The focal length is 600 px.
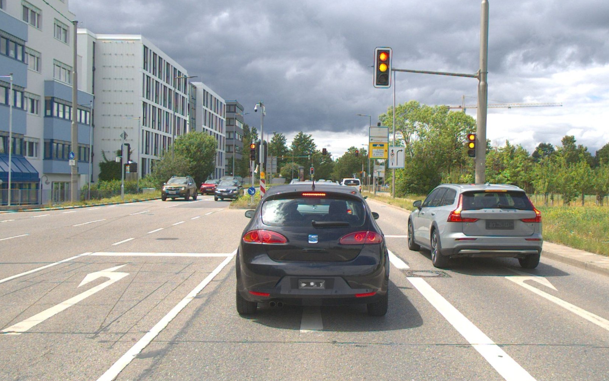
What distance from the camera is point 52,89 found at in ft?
181

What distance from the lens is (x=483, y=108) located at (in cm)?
2213

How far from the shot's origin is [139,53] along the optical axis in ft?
256

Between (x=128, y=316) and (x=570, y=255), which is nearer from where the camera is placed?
(x=128, y=316)

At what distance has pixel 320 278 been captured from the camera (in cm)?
629

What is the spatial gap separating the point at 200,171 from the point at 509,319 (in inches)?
2221

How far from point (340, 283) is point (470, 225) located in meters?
4.50

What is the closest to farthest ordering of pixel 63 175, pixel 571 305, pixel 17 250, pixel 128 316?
pixel 128 316
pixel 571 305
pixel 17 250
pixel 63 175

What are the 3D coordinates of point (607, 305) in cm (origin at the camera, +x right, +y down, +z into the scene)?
(382, 138, 744)

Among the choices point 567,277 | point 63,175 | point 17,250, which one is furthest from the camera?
point 63,175

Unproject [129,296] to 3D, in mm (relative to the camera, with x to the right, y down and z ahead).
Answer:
(-2281, 1311, 7895)

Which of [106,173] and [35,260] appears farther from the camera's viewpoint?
[106,173]

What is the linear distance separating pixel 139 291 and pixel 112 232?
9792 millimetres

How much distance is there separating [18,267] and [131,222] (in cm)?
1103

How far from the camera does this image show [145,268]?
407 inches

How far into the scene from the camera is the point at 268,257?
635 centimetres

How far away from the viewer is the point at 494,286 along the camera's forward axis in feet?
28.8

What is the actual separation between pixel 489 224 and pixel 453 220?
70cm

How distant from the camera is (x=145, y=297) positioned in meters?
7.86

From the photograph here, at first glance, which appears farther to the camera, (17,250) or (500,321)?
(17,250)

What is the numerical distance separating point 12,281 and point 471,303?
264 inches

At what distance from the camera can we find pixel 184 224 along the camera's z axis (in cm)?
2048

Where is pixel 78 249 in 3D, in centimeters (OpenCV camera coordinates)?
(-498, 123, 1340)
